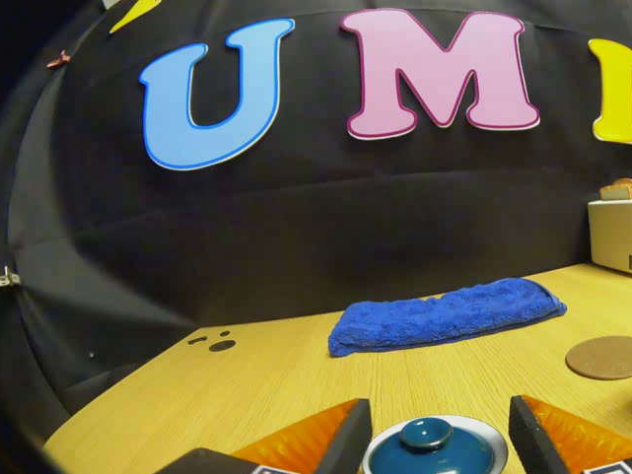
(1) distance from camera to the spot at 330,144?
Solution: 0.549 m
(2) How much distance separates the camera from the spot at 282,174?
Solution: 0.572 m
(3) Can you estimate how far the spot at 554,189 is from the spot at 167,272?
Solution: 0.860 m
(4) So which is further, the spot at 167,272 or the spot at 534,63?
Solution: the spot at 167,272
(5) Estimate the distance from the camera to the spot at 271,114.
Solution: 0.540 m
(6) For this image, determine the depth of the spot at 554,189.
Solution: 0.509 m
